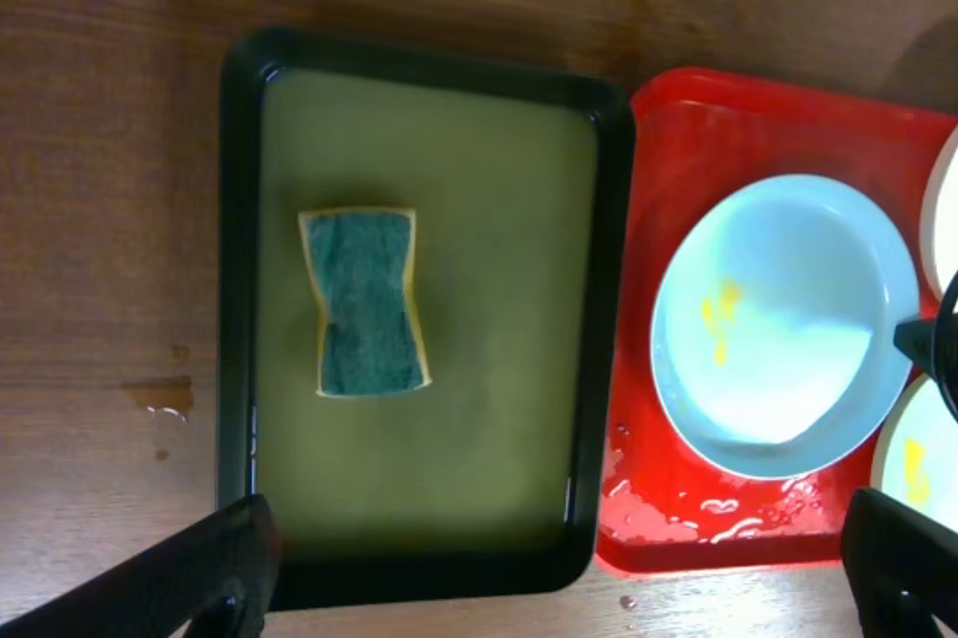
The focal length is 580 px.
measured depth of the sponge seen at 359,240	27.4 cm
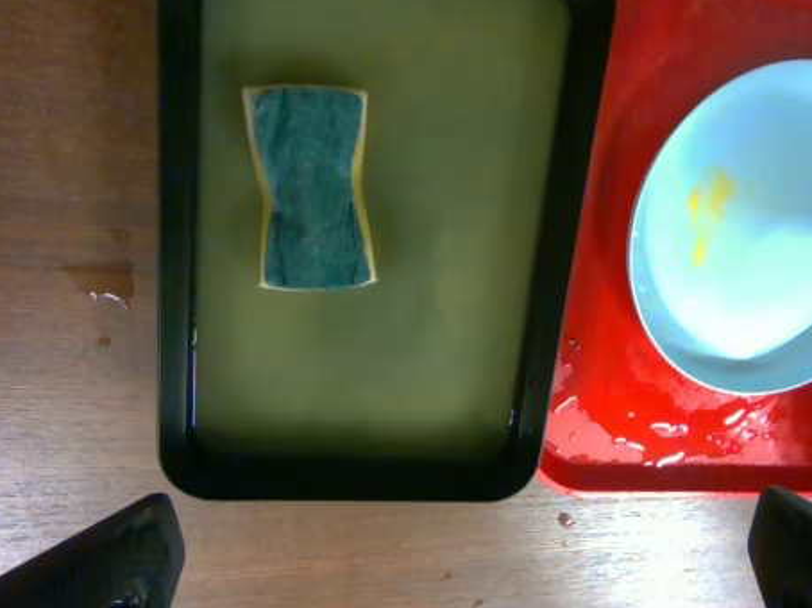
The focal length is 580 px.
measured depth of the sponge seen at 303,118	25.4 cm
